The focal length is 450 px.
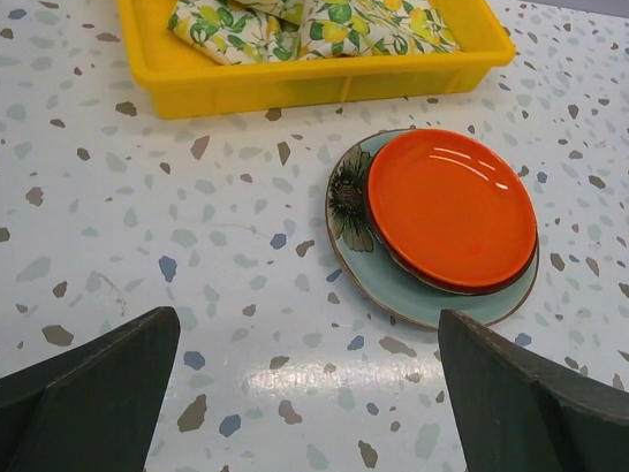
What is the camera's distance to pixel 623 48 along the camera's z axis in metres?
0.611

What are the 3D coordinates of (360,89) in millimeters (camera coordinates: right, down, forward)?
(45, -143, 439)

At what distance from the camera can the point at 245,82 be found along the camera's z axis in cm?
37.3

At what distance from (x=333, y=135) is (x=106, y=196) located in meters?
0.208

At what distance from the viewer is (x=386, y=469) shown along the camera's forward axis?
0.307 meters

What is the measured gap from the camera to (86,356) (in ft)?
0.328

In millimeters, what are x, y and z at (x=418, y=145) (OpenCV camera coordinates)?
(93, -80, 397)

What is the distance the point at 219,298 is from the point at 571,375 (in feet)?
0.924

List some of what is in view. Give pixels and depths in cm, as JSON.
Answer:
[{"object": "pale green-blue plate", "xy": [417, 298], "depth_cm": 35.0}, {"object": "yellow tray", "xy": [302, 86], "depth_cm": 41.0}, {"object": "black-red bowl", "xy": [453, 206], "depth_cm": 38.5}]

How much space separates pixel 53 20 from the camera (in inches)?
17.01

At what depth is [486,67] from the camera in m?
0.446

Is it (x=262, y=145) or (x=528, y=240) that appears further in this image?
(x=262, y=145)

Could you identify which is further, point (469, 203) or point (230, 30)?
point (230, 30)

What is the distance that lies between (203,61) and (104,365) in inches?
15.66

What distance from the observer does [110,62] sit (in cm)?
42.2

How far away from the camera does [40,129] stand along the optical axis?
1.236 ft

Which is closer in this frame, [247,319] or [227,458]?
[227,458]

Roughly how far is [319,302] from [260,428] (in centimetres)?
10.2
